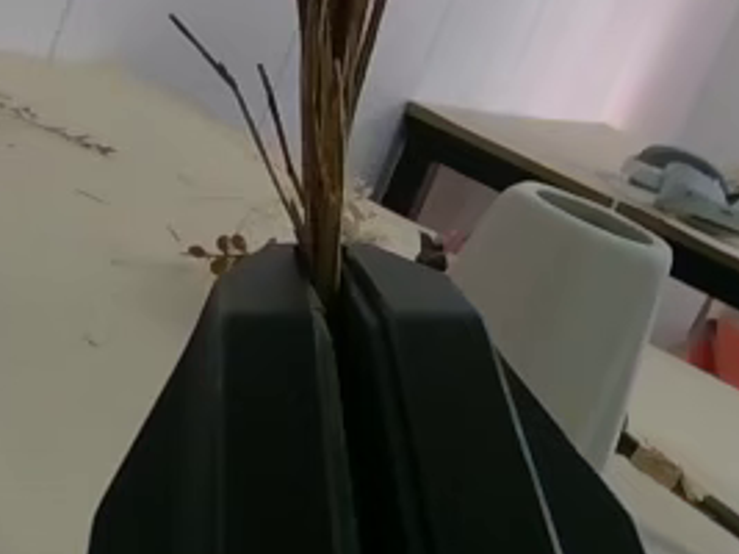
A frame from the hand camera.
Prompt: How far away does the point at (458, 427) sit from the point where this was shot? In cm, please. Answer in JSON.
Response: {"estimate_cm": 7.0}

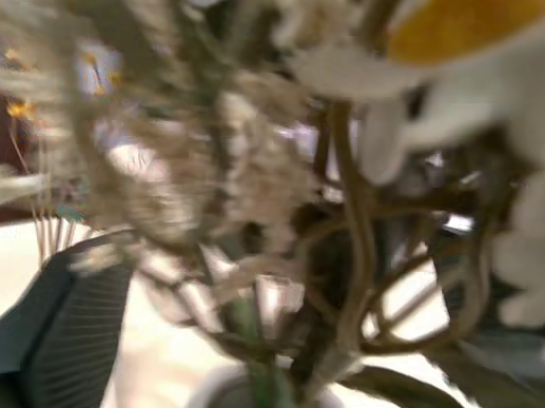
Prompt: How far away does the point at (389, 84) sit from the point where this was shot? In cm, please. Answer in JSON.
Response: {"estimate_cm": 5.8}

